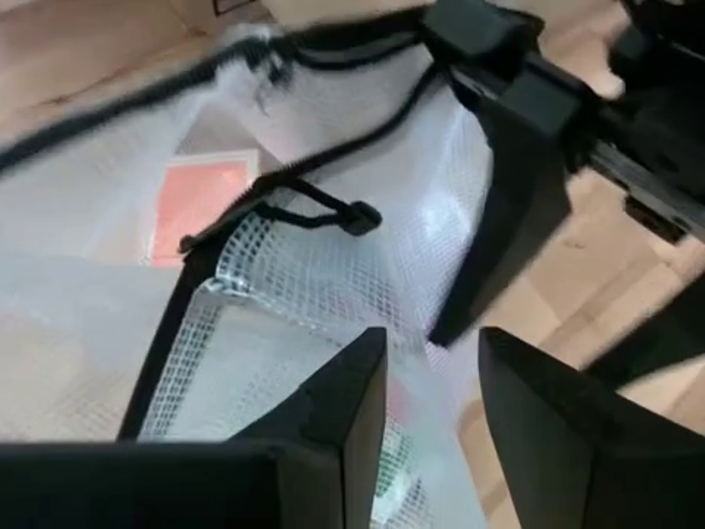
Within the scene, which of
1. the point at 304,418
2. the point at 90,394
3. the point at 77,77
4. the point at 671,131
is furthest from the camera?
the point at 77,77

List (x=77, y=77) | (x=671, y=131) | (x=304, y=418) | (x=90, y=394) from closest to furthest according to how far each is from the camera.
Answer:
(x=304, y=418), (x=671, y=131), (x=90, y=394), (x=77, y=77)

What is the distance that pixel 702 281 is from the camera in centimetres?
10.5

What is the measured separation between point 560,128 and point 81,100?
0.316 m

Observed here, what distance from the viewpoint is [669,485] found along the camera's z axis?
4.3cm

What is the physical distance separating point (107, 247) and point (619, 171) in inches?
10.93

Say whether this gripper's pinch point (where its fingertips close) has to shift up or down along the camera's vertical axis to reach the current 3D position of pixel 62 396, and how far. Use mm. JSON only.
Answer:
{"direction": "down", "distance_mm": 51}

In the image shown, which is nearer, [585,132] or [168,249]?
[585,132]

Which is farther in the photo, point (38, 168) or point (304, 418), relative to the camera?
point (38, 168)

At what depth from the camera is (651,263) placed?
0.339 m

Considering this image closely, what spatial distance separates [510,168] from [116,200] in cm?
25.7

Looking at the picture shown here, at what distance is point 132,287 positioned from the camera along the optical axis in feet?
0.955

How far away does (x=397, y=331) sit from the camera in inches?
11.49

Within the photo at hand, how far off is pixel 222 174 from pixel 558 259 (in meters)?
0.240

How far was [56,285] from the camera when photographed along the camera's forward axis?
11.28 inches

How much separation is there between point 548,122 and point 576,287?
9.09 inches

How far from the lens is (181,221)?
1.010ft

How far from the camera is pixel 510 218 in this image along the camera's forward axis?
0.465ft

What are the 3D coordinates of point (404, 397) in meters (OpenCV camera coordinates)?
(0.031, 0.079, 0.281)

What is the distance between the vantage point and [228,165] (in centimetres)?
32.3

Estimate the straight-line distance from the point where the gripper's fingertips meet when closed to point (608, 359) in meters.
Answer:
0.049

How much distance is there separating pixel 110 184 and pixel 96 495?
31.1cm

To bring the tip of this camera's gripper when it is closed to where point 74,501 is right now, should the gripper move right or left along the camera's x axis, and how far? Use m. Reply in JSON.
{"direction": "left", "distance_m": 0.041}

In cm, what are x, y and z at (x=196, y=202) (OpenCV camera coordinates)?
(-9.9, -4.0, 31.3)

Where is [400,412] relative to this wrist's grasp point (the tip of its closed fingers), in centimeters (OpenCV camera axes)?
(0.9, 6.7, 17.0)

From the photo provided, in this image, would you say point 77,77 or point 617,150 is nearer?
point 617,150

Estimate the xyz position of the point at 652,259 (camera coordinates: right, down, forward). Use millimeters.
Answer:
(227, -4, 340)
